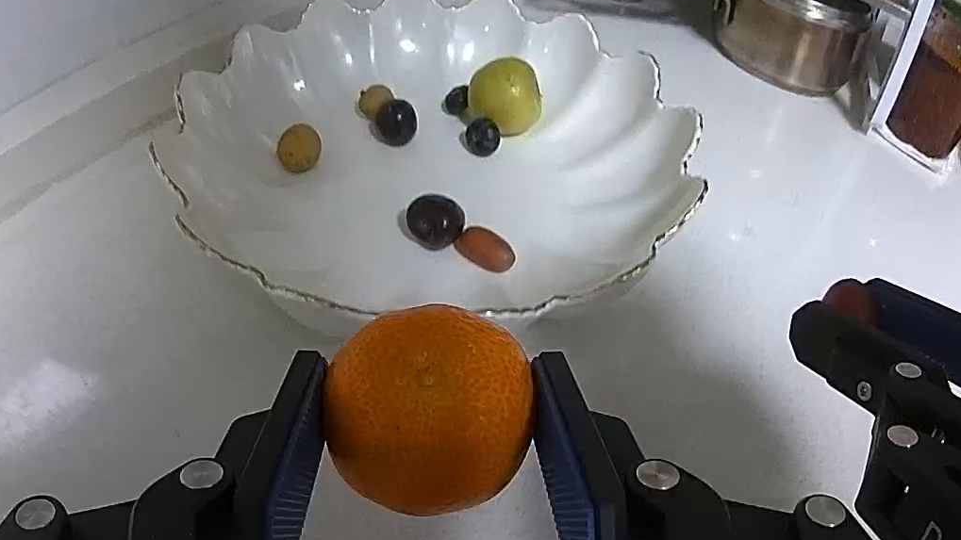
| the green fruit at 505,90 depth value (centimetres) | 34 |
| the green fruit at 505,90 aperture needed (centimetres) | 4 |
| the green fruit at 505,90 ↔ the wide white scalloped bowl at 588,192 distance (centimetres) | 8 |
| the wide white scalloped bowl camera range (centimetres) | 32 |
